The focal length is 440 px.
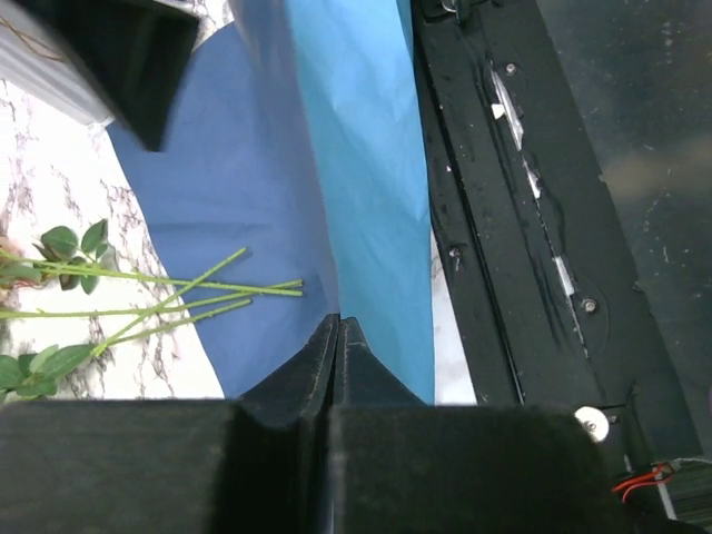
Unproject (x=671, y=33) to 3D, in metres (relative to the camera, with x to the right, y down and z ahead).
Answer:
(0.293, -0.224, 0.405)

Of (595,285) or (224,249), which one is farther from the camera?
(224,249)

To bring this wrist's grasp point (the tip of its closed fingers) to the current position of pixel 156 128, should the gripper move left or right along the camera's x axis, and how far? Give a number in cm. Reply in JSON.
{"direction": "left", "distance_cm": 10.4}

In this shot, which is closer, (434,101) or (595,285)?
(595,285)

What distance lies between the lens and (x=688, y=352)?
0.360 metres

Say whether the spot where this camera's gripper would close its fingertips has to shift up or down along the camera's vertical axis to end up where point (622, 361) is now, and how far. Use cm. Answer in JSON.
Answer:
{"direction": "down", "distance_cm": 5.7}

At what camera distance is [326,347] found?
112 mm

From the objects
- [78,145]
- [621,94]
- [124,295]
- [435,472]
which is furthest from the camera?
[78,145]

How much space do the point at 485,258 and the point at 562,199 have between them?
0.088 m

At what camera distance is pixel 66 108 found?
48.2 centimetres

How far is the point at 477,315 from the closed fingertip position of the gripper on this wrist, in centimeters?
27.7

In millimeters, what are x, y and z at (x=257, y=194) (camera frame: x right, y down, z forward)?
(-108, -83, 462)

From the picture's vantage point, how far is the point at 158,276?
0.470 metres

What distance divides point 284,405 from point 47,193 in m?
0.582

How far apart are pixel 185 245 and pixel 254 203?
89 millimetres

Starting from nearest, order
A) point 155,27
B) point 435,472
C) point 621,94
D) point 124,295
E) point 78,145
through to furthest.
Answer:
point 435,472 < point 155,27 < point 621,94 < point 124,295 < point 78,145

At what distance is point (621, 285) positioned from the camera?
0.378 meters

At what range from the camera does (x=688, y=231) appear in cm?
37.5

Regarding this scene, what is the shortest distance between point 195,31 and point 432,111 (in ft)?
0.904

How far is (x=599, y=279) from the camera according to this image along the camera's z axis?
38.3 centimetres

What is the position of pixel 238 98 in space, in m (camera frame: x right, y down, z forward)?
(-0.135, -0.195, 0.486)

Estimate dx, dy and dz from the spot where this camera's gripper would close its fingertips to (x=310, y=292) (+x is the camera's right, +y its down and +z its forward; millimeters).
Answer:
(-41, 1, 284)

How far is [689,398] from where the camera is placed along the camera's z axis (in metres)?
0.355

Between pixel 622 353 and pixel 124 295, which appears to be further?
pixel 124 295

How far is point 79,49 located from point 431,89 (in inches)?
13.22

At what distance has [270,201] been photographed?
0.458 meters

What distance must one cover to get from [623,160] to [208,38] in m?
0.468
